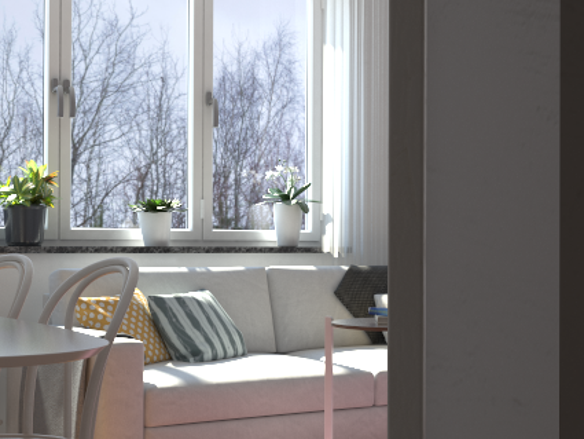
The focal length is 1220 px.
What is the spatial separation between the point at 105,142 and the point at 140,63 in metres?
0.44

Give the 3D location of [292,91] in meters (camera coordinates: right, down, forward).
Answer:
(0.00, -0.68, 6.48)

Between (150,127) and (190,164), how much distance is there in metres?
0.28

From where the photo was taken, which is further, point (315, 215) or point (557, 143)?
point (315, 215)

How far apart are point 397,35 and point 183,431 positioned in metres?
3.97

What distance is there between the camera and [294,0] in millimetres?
6499

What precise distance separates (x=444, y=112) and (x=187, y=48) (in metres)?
5.57

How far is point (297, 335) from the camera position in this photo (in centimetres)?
568

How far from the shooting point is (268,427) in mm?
4720

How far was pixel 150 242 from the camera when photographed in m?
5.79

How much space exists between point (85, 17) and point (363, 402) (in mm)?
2297

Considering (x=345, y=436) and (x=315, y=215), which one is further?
(x=315, y=215)

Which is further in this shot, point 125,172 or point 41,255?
point 125,172

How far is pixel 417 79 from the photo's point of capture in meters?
0.67

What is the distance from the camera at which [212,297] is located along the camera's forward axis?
5.31 metres

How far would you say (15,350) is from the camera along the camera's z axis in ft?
6.70

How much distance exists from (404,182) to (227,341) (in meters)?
4.51

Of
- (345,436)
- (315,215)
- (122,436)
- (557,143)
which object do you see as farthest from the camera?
(315,215)

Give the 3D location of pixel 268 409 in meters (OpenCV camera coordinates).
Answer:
(-0.09, 0.73, 4.72)

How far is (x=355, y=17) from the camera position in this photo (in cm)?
629

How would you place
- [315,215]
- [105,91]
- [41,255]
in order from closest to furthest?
[41,255], [105,91], [315,215]

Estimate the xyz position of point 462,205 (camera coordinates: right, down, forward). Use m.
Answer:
(0.09, -0.01, 0.64)

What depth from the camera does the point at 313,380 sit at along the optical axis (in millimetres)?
4848
